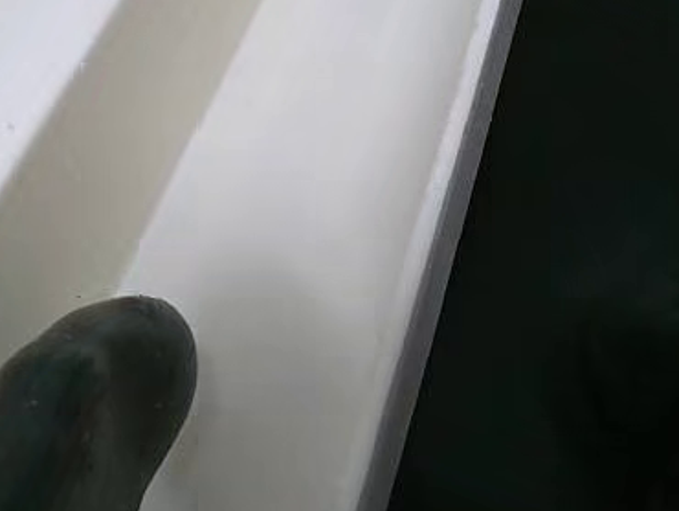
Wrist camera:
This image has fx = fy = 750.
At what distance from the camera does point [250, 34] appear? approximately 15.2 cm
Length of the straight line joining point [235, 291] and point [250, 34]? approximately 5.9 cm
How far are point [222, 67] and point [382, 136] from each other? approximately 3.8 cm
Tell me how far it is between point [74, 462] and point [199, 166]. approximately 8.0 cm
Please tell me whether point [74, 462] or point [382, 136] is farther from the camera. point [382, 136]
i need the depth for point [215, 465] approximately 10.0 cm
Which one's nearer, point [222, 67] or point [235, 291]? point [235, 291]
